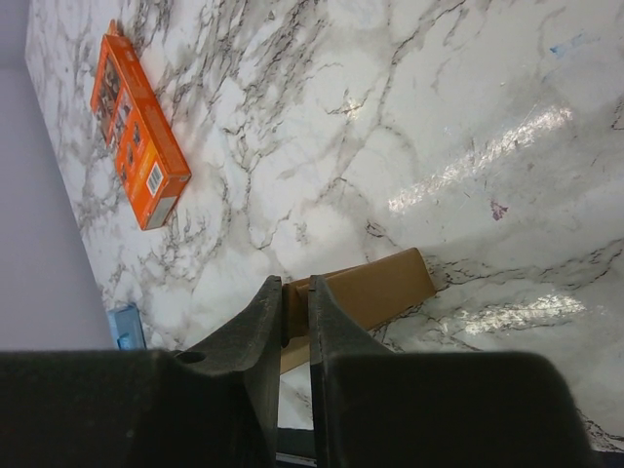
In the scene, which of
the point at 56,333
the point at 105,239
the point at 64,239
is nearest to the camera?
the point at 105,239

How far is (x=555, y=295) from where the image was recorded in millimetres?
158

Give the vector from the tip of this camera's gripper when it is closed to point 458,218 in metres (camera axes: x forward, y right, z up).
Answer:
(0.032, 0.074, 0.028)

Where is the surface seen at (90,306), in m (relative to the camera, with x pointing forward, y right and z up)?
(0.687, -0.406, -0.128)

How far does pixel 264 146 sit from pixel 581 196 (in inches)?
7.59

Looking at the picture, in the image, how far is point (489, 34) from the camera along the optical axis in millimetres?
156

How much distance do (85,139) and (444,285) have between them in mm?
569

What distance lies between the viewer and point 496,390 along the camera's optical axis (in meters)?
0.032

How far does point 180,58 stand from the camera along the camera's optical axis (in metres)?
0.327

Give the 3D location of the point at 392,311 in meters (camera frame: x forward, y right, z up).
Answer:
(0.174, 0.035, -0.034)

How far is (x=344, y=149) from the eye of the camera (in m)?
0.221

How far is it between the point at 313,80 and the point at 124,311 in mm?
452

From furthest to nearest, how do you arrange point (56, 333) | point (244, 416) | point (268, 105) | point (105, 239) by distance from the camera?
1. point (56, 333)
2. point (105, 239)
3. point (268, 105)
4. point (244, 416)

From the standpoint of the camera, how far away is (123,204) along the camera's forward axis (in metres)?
0.499

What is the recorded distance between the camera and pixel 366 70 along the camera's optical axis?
0.657 ft

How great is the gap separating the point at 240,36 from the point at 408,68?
14.0 cm

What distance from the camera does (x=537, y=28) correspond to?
0.471ft

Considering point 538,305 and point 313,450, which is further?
point 313,450

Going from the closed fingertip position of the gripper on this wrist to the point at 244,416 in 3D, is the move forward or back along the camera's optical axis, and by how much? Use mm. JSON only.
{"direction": "back", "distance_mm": 86}

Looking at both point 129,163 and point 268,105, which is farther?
point 129,163

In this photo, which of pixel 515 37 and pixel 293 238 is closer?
pixel 515 37

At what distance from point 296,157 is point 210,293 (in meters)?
0.189

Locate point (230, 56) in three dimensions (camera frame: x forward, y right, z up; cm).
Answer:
(27.9, -6.2, 13.2)

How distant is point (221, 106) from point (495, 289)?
23.5cm

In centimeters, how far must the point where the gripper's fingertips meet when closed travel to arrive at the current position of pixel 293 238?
12.2

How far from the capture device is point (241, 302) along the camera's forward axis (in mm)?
337

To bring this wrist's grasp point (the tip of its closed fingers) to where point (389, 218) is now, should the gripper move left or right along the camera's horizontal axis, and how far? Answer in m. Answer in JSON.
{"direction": "right", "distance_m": 0.047}
